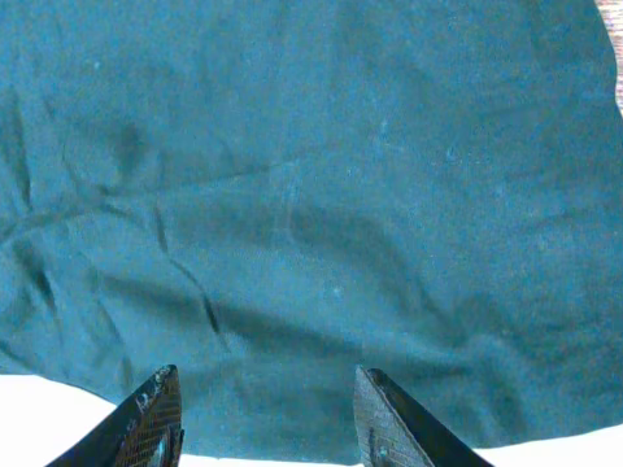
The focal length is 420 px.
Advance the TCP 7 centimeters along its approach direction: would it remain short of the dark cloth at pixel (265, 193)?
yes
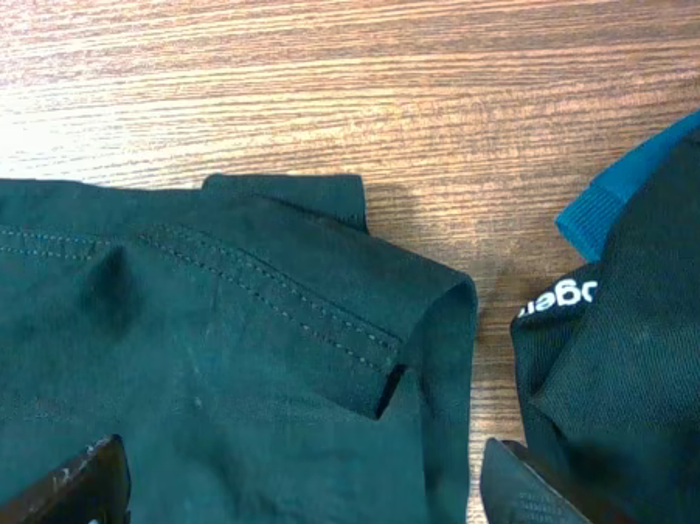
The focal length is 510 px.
Advance the TCP 4 centimeters along its approach direction: would it remain short of the cloth at pixel (64, 312)?
yes
